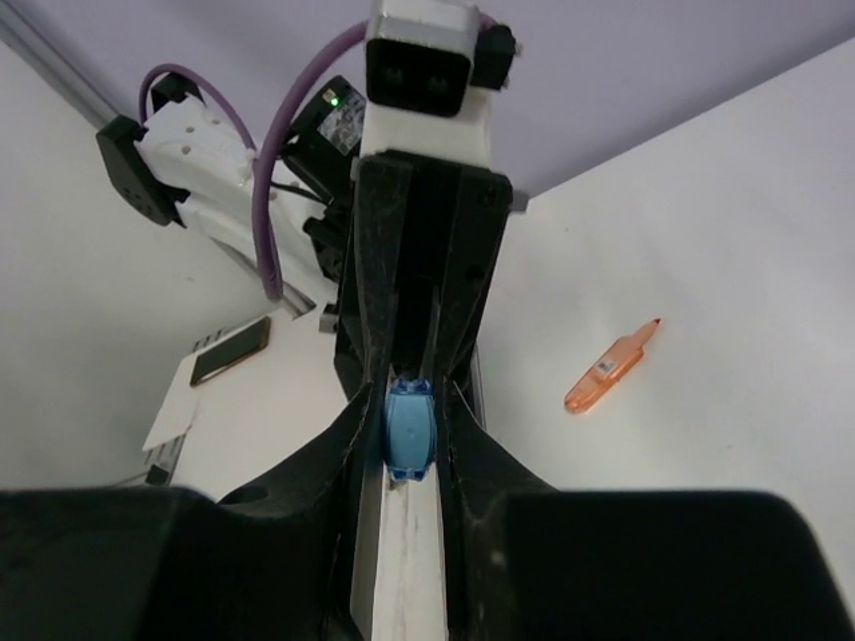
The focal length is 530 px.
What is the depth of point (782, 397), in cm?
37.9
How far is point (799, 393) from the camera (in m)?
0.375
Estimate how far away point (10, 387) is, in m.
1.071
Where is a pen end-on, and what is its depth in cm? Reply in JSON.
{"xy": [409, 434], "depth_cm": 13.3}
